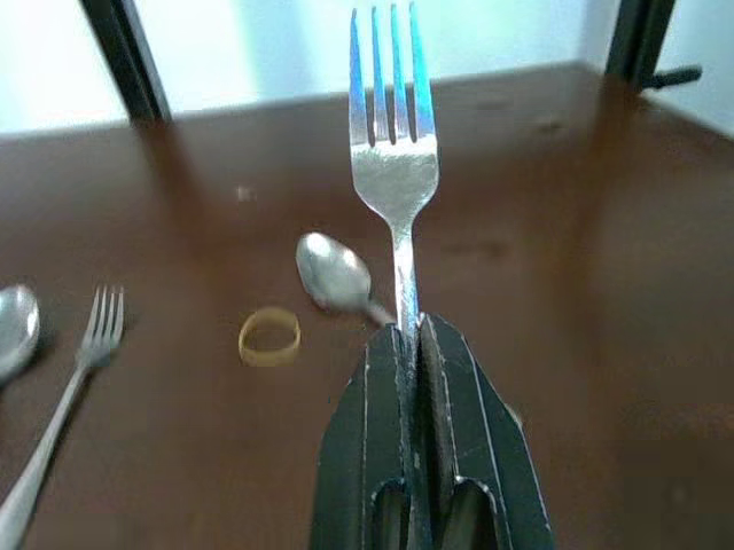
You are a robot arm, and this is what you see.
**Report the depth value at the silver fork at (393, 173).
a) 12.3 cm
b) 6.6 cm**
a

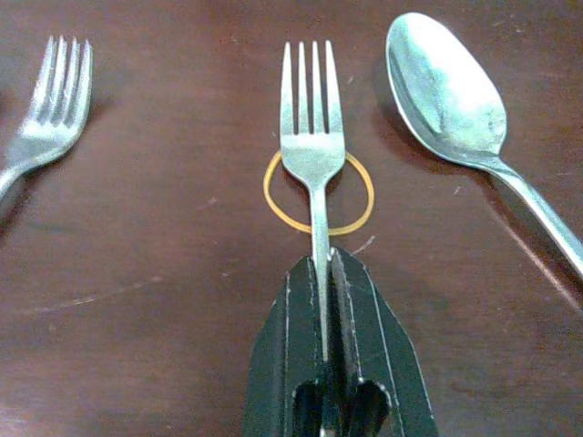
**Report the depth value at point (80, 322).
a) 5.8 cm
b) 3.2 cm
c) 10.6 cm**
c

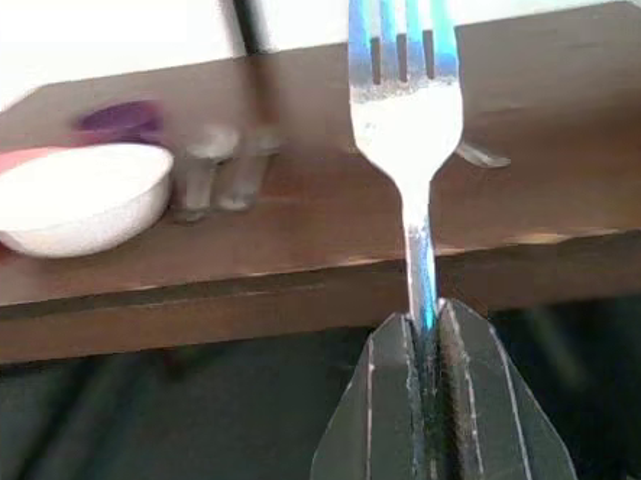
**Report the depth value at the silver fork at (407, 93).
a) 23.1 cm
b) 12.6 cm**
b

